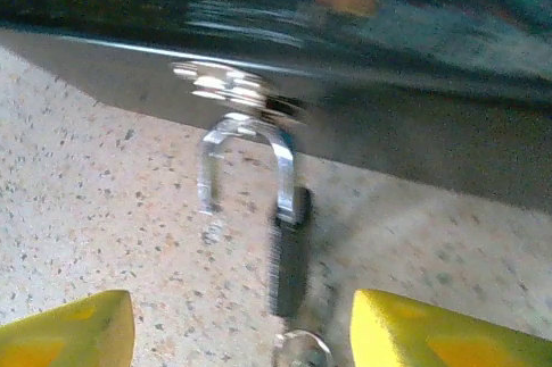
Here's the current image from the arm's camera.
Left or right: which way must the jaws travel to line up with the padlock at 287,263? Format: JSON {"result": "right"}
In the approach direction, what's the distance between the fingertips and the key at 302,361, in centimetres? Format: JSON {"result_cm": 3.2}
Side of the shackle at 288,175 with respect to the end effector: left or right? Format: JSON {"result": "right"}
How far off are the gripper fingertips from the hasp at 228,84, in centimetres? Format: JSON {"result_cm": 4.9}
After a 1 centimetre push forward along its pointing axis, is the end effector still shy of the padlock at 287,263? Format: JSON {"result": true}
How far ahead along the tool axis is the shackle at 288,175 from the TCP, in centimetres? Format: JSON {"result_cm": 3.3}
